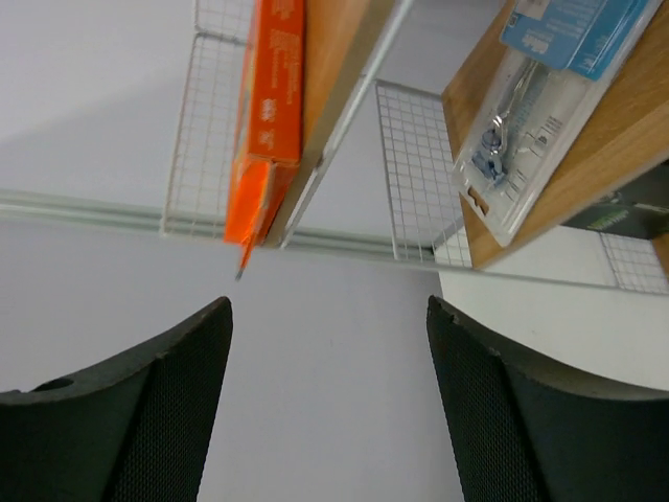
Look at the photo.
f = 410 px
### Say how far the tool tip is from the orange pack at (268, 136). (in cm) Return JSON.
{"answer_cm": 8.8}

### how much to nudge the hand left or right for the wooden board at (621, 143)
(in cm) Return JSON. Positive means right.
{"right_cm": 15.6}

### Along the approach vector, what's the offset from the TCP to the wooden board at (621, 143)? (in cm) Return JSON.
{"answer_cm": 10.1}

